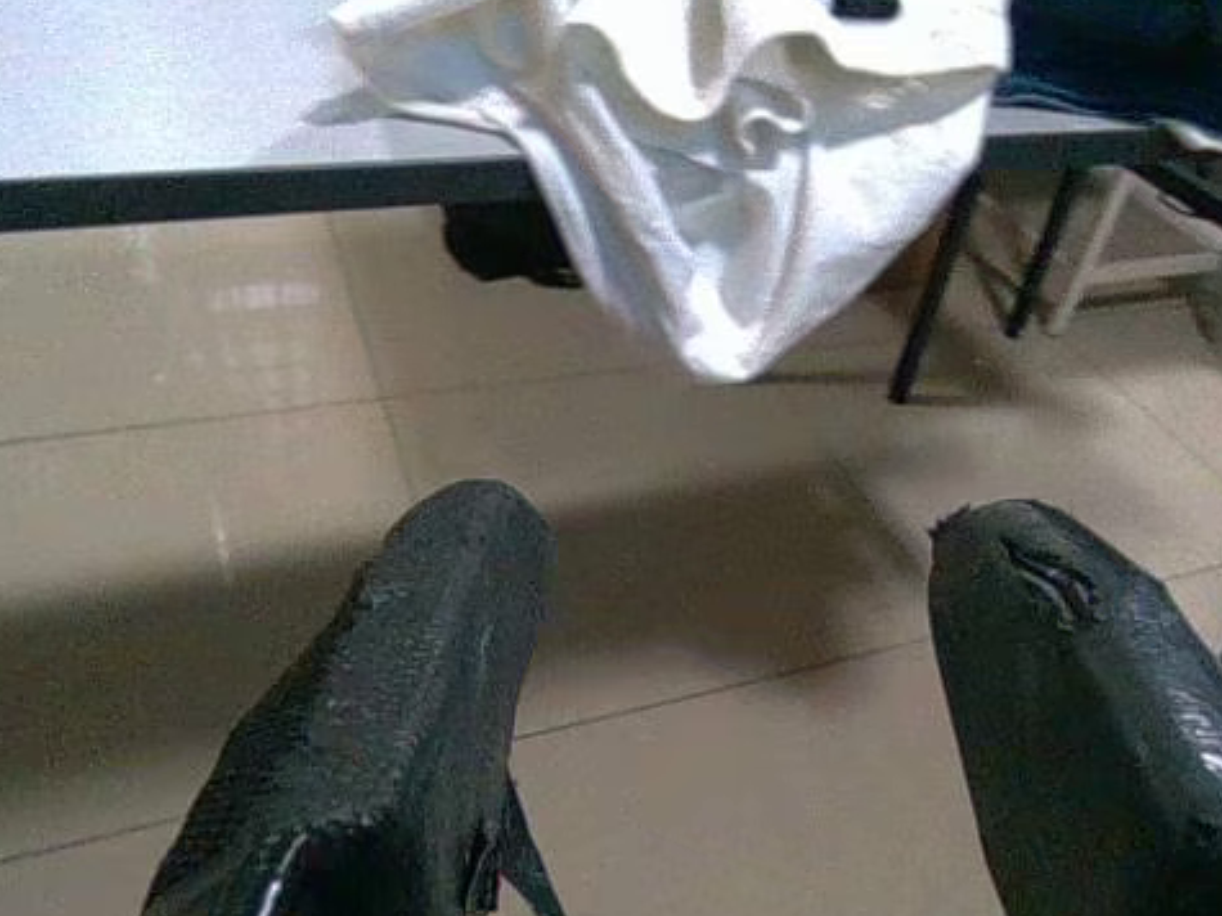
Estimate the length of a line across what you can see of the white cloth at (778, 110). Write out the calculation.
Physical size ≈ 20.6 cm
Edge pixels: (400, 110), (986, 110)
Size in the image = 986 - 400 = 586 px
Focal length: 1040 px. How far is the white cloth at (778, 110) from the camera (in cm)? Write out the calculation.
Depth = focal length × physical size / size in the image = 1040 × 20.6 / 586 = 36.6 cm
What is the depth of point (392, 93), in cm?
32.6
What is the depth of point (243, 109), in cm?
33.4
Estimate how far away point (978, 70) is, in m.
0.362
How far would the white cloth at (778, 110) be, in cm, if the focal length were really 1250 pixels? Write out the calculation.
Depth = focal length × physical size / size in the image = 1250 × 20.6 / 586 = 43.9 cm
